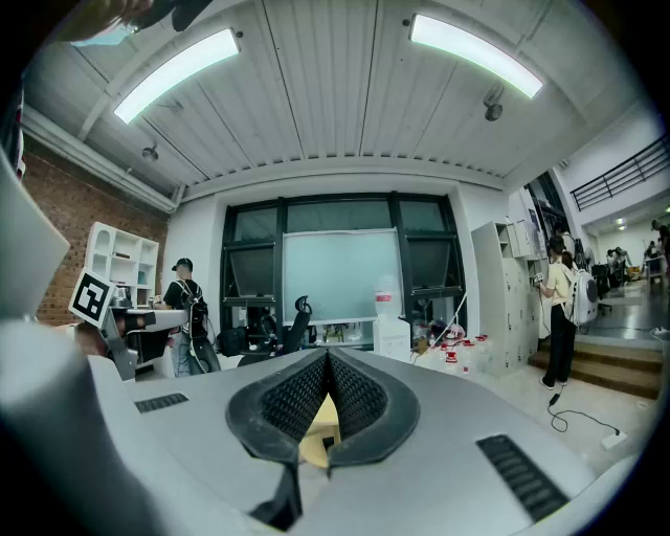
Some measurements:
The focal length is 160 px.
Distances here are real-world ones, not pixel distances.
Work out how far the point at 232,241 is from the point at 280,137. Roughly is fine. It comes to 1.6 m.
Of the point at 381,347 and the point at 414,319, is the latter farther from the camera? Yes
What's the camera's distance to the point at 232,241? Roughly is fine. About 2.2 m from the camera.
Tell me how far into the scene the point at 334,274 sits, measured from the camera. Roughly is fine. The point at 334,274 sits about 2.1 m away.
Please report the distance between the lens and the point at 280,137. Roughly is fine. 1.4 m.
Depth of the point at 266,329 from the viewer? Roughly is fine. Roughly 2.0 m from the viewpoint.
